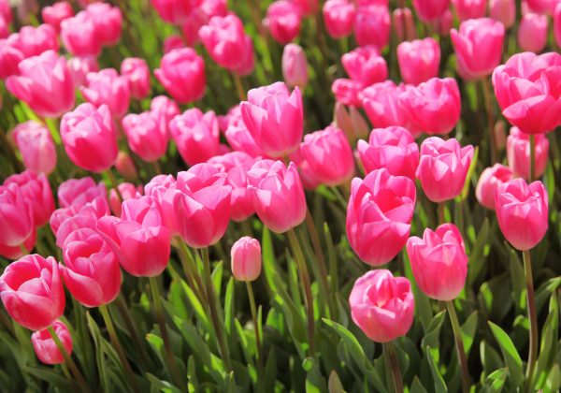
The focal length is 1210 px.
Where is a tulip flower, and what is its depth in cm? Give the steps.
Location: (438, 262)
Edge pixels: (435, 230), (444, 300)
Apparent size = √((444 − 435)² + (300 − 230)²) = 71 px
True size ≈ 5.2 cm
Depth = focal length × true size ÷ apparent size = 1210 × 5.2 ÷ 71 = 88.6 cm
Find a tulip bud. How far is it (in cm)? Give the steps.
Location: (246, 258)
Edge pixels: (245, 280), (247, 236)
Apparent size = √((247 − 245)² + (280 − 236)²) = 44 px
True size ≈ 3.6 cm
Depth = focal length × true size ÷ apparent size = 1210 × 3.6 ÷ 44 = 99.0 cm
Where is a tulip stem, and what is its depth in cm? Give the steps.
Location: (306, 287)
Edge pixels: (292, 228), (312, 356)
Apparent size = √((312 − 292)² + (356 − 228)²) = 130 px
True size ≈ 10.4 cm
Depth = focal length × true size ÷ apparent size = 1210 × 10.4 ÷ 130 = 96.8 cm
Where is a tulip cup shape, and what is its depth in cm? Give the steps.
Location: (380, 215)
Edge pixels: (370, 265), (387, 171)
Apparent size = √((387 − 370)² + (265 − 171)²) = 96 px
True size ≈ 6.9 cm
Depth = focal length × true size ÷ apparent size = 1210 × 6.9 ÷ 96 = 87.0 cm
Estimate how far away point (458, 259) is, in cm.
88.1
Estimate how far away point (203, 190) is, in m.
0.908
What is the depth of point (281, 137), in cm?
100.1
